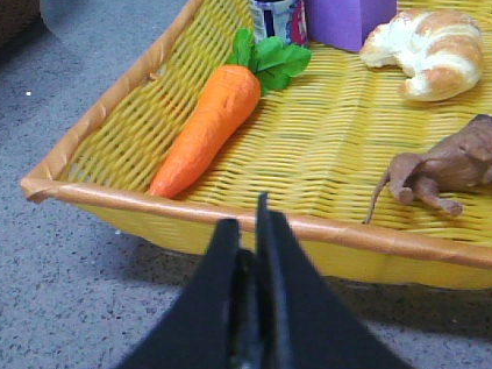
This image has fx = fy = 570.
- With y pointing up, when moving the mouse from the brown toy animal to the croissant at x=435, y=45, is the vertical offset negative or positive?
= positive
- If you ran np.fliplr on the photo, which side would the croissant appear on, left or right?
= left
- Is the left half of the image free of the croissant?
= yes
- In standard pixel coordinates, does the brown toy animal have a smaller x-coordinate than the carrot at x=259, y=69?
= no
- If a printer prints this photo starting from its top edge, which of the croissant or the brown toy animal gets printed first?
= the croissant
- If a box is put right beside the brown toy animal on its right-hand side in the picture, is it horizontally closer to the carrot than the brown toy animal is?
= no
